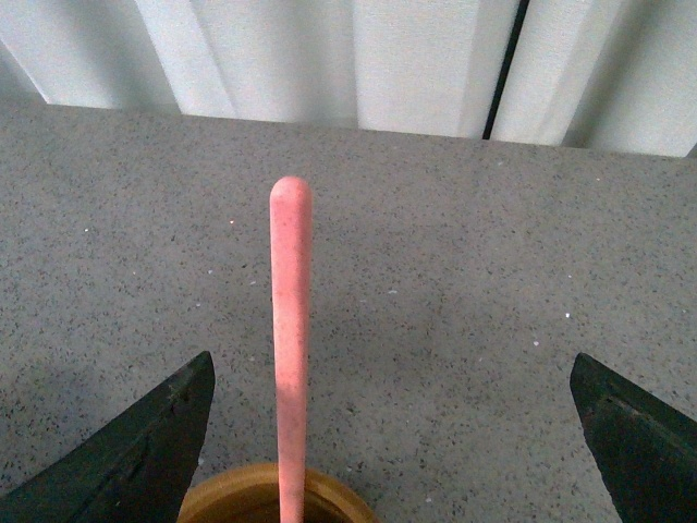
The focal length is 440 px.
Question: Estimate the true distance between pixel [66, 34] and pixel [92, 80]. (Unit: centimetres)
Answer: 4.6 cm

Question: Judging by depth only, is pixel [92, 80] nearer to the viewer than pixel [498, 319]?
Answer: no

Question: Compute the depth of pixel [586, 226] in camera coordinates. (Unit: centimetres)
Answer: 33.1 cm

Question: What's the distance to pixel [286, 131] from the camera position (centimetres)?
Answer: 41.6 cm

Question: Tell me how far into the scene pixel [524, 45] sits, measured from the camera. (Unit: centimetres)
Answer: 32.3 cm

